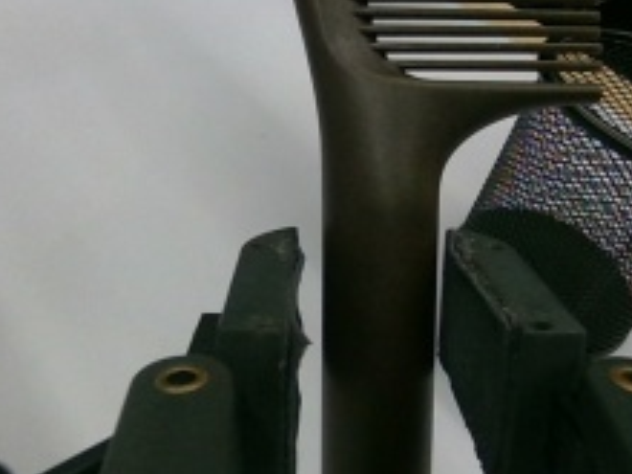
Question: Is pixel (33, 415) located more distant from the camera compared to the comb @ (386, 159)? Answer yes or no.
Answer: yes

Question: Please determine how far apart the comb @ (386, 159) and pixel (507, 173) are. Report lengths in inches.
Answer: 6.0

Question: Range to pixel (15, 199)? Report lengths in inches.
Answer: 9.7

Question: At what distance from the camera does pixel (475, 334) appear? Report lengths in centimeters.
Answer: 8.0

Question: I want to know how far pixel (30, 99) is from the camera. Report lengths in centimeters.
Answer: 29.1

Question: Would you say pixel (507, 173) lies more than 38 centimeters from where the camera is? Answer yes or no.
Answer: no

